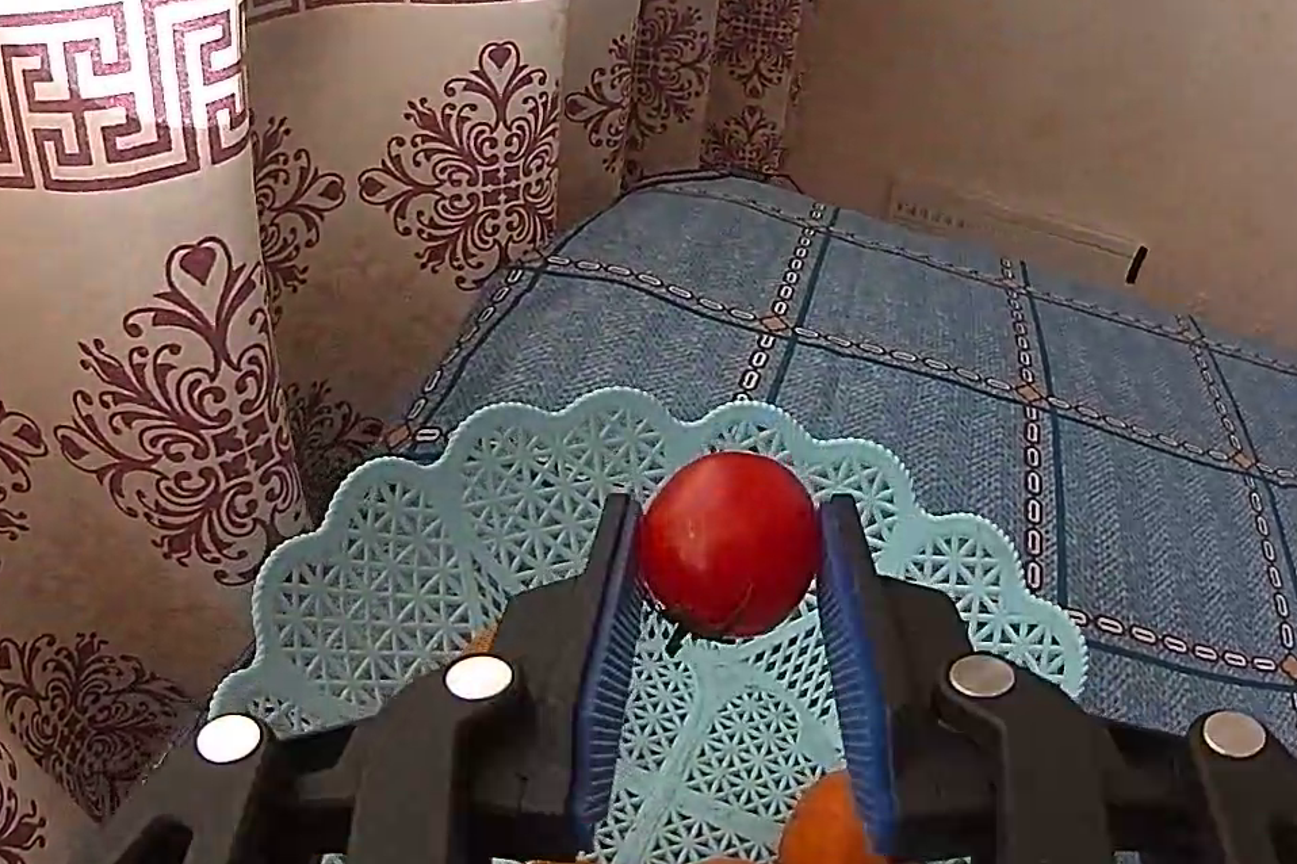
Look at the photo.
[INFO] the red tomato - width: 0.027 m
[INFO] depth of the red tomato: 0.109 m
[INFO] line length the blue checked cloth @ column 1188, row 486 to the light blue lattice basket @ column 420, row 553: 0.331 m
